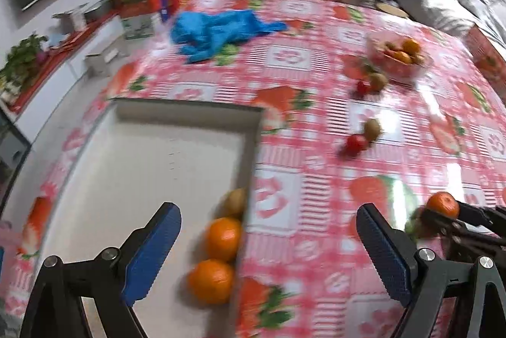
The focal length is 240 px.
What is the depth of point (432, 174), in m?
0.23
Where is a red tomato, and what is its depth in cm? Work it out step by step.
Location: (355, 142)
Edges: (345, 151), (364, 137)
Span in the image = sqrt((364 - 345)^2 + (151 - 137)^2) = 24 px
Actual span: about 2.6 cm
Depth = focal length * actual span / span in the image = 240 * 2.6 / 24 = 26.0 cm
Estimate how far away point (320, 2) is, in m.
0.53
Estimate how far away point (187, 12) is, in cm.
42.4
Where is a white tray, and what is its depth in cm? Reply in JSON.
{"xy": [147, 153], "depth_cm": 24.7}
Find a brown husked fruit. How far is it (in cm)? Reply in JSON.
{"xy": [372, 129], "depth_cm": 24.8}
